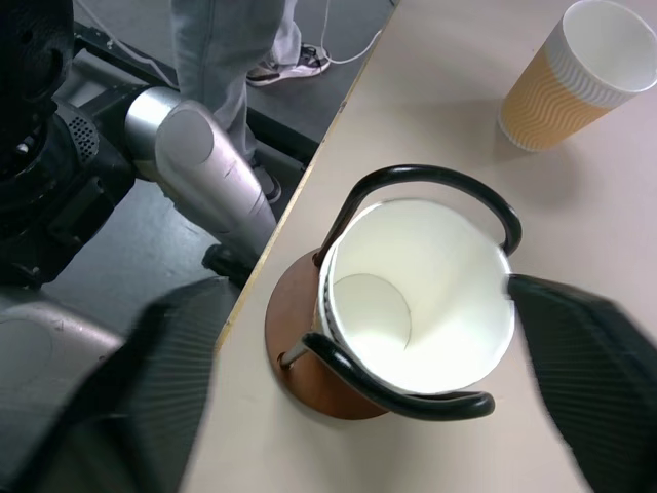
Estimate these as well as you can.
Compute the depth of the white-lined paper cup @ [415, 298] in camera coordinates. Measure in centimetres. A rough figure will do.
24 centimetres

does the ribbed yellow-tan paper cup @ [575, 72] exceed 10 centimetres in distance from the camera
yes

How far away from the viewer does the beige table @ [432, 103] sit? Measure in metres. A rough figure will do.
0.33 metres

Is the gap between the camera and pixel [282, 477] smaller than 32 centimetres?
yes

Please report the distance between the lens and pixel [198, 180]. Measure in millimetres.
448 millimetres

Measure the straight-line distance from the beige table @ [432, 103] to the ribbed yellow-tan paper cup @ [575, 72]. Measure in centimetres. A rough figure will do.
10 centimetres

